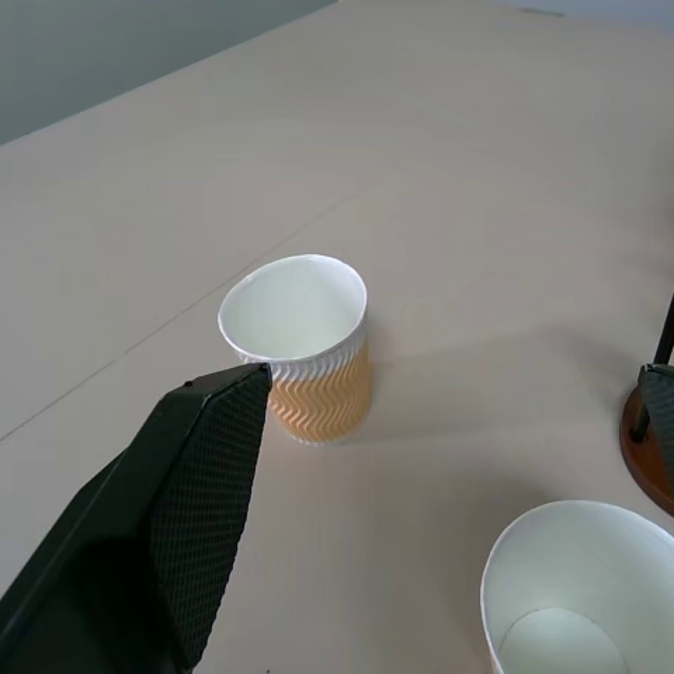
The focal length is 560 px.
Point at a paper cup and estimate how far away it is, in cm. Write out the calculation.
Pixel: (292, 316)
Endpoints: (265, 266), (364, 417)
Size in the image = sqrt((364 - 265)**2 + (417 - 266)**2) = 181 px
Physical size ~ 9.9 cm
Distance from the camera = focal length * physical size / size in the image = 560 * 9.9 / 181 = 30.6 cm
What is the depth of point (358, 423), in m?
0.314
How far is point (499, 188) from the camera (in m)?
0.464
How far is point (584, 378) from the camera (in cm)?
32.8
